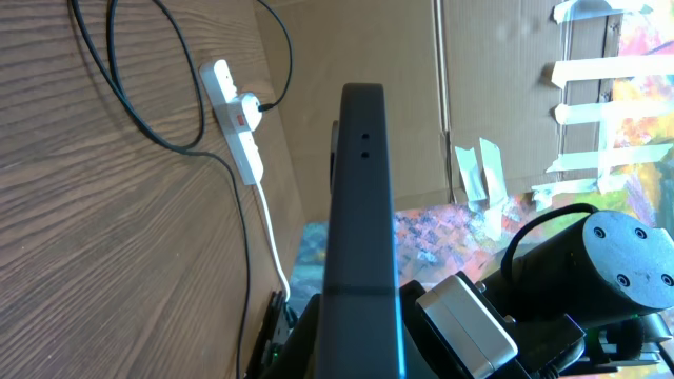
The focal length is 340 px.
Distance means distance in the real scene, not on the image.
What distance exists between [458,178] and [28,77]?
929 mm

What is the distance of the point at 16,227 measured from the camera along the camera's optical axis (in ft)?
0.695

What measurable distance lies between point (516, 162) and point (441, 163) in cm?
21.1

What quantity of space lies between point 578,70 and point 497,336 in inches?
38.48

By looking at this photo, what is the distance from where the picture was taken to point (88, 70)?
0.288 meters

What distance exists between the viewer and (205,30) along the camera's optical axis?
1.763 ft

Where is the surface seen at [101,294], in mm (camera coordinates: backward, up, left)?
(-267, -82, 186)

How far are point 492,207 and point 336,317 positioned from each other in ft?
3.455

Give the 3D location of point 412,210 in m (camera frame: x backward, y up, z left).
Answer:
(-1.020, -0.059, -0.221)

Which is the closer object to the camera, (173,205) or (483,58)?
(173,205)

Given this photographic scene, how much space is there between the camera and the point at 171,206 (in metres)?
0.376

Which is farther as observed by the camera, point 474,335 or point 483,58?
point 483,58

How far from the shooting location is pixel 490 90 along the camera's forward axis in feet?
2.907

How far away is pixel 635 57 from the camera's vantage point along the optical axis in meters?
0.858

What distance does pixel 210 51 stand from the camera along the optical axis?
539 millimetres

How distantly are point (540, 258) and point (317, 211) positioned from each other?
0.843m

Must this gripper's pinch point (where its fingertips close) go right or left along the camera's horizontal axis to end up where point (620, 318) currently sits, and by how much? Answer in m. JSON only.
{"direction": "right", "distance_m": 0.154}

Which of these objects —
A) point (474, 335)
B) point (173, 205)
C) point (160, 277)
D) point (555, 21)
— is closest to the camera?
point (474, 335)

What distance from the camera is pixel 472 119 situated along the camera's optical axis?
2.995ft

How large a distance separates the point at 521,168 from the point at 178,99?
901mm

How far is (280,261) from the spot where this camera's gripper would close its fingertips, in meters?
0.657

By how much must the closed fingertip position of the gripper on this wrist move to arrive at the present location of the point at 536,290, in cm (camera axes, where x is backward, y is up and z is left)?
(-11.9, -2.9, -12.6)

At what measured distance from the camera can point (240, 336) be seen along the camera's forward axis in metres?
0.492

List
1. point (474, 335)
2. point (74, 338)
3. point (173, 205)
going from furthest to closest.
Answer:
point (173, 205), point (74, 338), point (474, 335)

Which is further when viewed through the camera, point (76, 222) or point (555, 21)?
point (555, 21)

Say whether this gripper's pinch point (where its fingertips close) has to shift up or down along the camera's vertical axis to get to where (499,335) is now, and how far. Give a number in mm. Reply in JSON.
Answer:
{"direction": "down", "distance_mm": 30}

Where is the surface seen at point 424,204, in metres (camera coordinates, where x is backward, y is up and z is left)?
(-1.011, -0.043, -0.256)
